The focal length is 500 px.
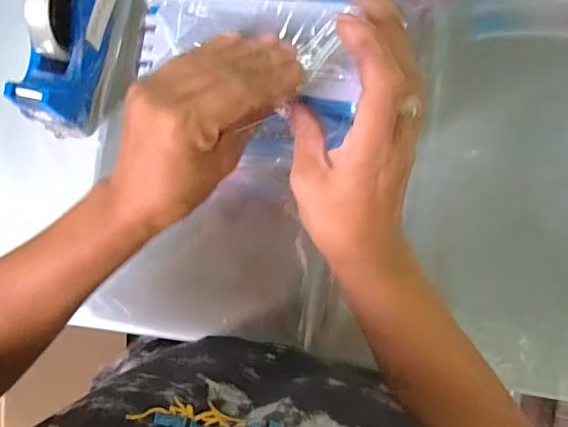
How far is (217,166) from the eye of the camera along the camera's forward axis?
27.2 cm

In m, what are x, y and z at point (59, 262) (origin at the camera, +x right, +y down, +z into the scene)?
(-0.137, 0.030, 0.281)

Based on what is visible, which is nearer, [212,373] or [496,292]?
[212,373]

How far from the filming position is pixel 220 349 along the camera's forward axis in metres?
0.331

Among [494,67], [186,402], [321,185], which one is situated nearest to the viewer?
[186,402]

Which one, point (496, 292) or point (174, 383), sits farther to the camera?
point (496, 292)

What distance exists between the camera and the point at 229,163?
0.280 m

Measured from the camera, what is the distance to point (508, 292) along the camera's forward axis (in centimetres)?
49.1

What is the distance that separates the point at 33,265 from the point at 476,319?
387 mm

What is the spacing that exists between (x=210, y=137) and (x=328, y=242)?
96mm

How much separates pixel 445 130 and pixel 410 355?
0.849 ft

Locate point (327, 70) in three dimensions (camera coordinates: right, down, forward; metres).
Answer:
(0.021, -0.078, 0.287)

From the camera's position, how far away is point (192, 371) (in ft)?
0.947

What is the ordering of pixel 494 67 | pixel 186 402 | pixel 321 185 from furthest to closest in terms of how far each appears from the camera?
pixel 494 67 → pixel 321 185 → pixel 186 402

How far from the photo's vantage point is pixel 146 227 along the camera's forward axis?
0.284 m

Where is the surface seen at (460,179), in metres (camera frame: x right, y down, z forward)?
(0.158, -0.030, 0.499)

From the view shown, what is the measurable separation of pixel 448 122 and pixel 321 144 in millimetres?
244

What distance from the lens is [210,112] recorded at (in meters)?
0.246

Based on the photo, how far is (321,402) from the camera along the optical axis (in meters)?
0.296

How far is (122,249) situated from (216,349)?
9.6 centimetres

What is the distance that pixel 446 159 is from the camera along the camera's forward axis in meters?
0.497

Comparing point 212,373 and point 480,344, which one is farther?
point 480,344

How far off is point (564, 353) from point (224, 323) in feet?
0.979
